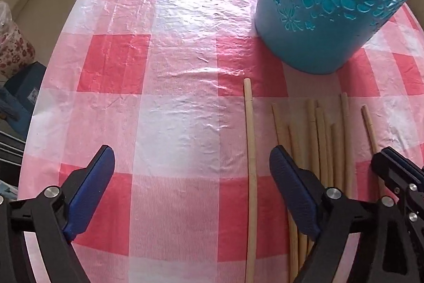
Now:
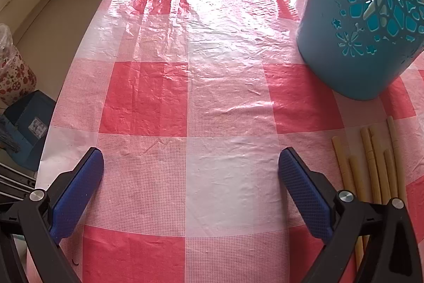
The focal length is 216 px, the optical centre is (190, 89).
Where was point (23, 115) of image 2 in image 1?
[23, 86]
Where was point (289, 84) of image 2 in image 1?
[237, 54]
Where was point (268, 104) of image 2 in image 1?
[214, 70]
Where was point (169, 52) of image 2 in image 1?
[136, 26]
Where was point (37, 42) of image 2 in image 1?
[35, 15]
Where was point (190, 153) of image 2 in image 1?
[143, 107]
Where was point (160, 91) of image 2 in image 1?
[125, 58]
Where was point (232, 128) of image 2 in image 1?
[179, 89]
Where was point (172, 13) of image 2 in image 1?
out of view
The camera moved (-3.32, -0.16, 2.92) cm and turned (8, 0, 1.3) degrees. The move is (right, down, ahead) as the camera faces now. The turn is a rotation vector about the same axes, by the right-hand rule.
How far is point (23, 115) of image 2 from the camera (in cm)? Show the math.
Same point in image 1: (23, 86)
Lens distortion: too large to triangulate
Depth by eye ≈ 60.6 cm
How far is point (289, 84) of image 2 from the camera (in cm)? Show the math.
Same point in image 1: (237, 54)
Lens distortion: too large to triangulate
Depth by eye ≈ 14.3 cm
